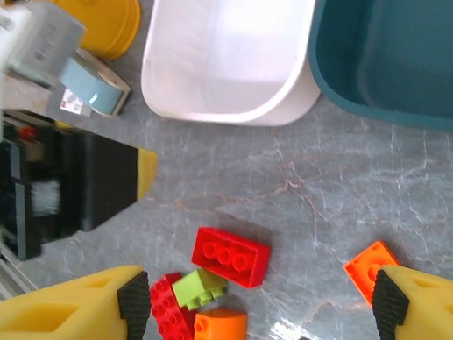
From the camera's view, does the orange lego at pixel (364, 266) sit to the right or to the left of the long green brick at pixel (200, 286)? right
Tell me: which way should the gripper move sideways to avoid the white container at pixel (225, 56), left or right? right
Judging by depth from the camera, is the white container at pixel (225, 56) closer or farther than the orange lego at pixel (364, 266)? farther
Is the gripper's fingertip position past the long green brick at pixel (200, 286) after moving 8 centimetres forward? No.
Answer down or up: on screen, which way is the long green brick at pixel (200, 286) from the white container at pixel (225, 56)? down
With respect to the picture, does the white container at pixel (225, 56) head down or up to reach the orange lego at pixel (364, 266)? down
